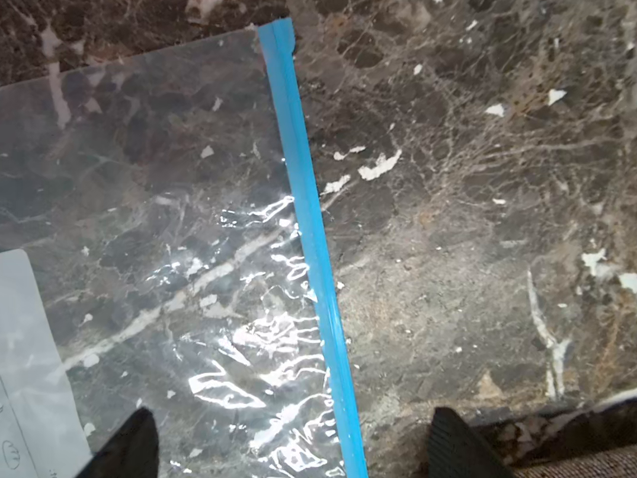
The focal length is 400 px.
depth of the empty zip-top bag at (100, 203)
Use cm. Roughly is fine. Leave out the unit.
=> 17
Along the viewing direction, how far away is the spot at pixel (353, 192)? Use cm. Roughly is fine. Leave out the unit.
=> 19
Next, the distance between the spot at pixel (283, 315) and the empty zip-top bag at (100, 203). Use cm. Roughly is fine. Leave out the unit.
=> 10
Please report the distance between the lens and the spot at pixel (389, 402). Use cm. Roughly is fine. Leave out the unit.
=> 22
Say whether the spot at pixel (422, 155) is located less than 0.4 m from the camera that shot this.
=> Yes.
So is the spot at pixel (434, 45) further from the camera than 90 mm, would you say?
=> Yes.
